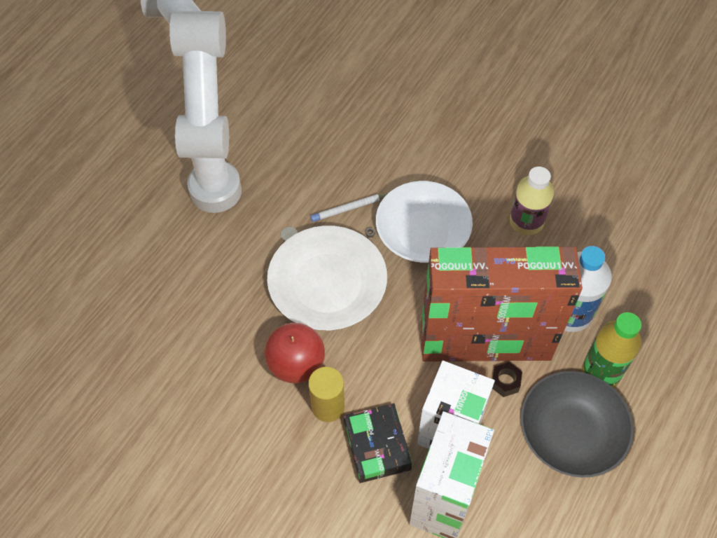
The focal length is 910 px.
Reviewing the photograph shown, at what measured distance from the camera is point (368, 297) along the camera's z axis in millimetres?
1302

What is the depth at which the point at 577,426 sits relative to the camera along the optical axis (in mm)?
1213

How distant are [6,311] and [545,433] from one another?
0.772m

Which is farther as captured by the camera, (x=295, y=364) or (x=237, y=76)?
(x=237, y=76)

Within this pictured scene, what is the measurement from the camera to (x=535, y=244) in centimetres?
135.9

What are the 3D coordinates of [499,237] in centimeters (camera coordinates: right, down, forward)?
(21.1, -4.8, 136.6)

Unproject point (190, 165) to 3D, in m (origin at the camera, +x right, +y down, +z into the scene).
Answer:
(-0.264, -0.162, 1.434)

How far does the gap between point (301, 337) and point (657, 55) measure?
80.9cm

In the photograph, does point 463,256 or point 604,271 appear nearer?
point 463,256

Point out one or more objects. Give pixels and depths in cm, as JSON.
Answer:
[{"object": "plate", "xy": [327, 277], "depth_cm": 132.8}, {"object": "nut", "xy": [510, 372], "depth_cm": 124.4}]

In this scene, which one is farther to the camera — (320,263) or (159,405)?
(320,263)

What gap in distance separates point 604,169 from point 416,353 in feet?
1.432

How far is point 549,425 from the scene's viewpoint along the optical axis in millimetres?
1214

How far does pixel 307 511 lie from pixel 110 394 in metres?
0.315

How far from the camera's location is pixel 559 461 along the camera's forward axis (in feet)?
3.885

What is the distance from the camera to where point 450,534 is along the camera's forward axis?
3.663ft

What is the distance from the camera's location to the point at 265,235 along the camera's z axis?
53.91 inches

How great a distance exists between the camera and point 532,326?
3.841 feet
